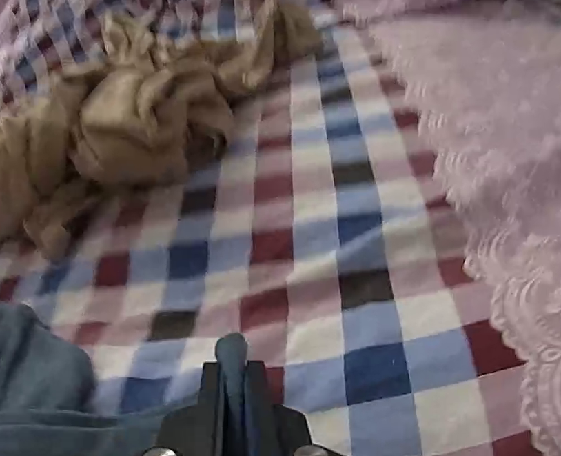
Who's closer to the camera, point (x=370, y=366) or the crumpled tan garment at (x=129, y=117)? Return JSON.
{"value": "point (x=370, y=366)"}
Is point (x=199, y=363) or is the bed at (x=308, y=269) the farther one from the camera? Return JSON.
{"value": "bed at (x=308, y=269)"}
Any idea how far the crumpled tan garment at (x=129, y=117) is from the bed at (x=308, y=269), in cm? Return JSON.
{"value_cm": 15}
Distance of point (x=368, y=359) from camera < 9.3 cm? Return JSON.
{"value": false}
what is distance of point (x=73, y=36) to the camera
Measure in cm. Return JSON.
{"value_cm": 54}
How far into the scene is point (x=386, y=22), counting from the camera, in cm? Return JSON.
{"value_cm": 43}
